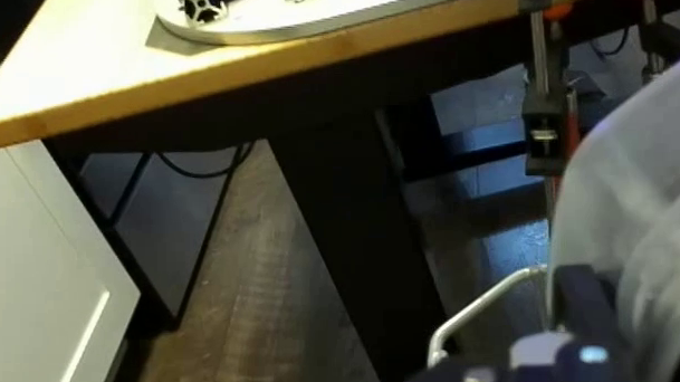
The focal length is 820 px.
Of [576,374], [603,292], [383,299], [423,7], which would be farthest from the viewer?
[383,299]

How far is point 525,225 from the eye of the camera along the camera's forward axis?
1506mm

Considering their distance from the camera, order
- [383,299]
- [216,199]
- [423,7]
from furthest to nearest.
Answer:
[216,199] → [383,299] → [423,7]

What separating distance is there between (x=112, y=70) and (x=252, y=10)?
4.01 inches

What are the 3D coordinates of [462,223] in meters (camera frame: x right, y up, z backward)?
(0.239, -0.064, -1.573)

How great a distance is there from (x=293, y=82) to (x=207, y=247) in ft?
4.252

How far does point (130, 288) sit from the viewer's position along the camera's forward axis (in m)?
1.545

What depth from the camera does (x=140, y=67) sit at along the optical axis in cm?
55.9

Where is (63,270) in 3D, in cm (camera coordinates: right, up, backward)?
(-42.9, -12.9, -136.6)

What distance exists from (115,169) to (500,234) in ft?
2.347

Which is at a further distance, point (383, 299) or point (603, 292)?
point (383, 299)

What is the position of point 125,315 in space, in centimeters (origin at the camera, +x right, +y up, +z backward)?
(-37.1, -22.2, -150.3)

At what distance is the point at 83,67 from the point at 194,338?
105.4cm

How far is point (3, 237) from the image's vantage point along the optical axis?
124.7 centimetres

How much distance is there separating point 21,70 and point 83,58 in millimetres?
49

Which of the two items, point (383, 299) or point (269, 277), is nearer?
point (383, 299)

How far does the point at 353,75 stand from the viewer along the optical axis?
0.540m

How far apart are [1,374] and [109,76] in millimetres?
756

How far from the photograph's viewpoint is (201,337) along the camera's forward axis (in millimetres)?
1572

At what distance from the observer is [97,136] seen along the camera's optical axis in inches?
22.60

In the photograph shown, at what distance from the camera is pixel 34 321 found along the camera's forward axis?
1263mm

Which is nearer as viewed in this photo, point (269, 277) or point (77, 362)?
point (77, 362)

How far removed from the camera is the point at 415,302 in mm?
728
